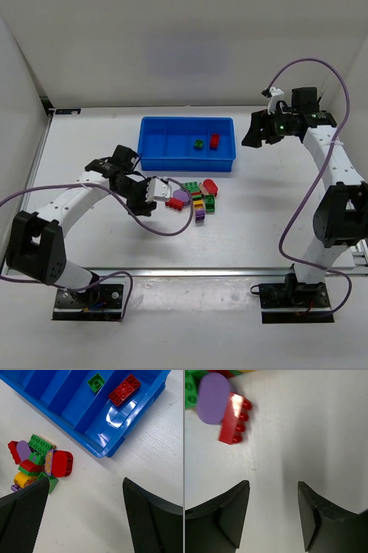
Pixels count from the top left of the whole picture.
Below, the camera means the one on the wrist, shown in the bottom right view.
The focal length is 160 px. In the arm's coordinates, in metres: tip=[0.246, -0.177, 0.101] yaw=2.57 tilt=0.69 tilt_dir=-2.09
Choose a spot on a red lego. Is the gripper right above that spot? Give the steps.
Red lego: pixel (233, 418)
Spot straight below the gripper: (278, 466)
Error right in the picture: about -0.055 m
Error up in the picture: about 0.068 m
Picture right, in the arm's axes = (cos(yaw), sin(yaw)) = (cos(2.57), sin(2.57)) = (-0.841, 0.541)
Picture up, in the arm's axes = (-sin(yaw), cos(yaw)) = (-0.541, -0.841)
Move = error right * picture right + error up * picture up = -0.055 * (-0.841, 0.541) + 0.068 * (-0.541, -0.841) = (0.009, -0.087) m
New position = tip + move = (0.246, -0.177) + (0.009, -0.087) = (0.255, -0.264) m
Distance to move = sqrt(0.009^2 + (-0.087)^2) = 0.087 m
Lined up (within 0.02 m)? 0.087 >= 0.02, so no
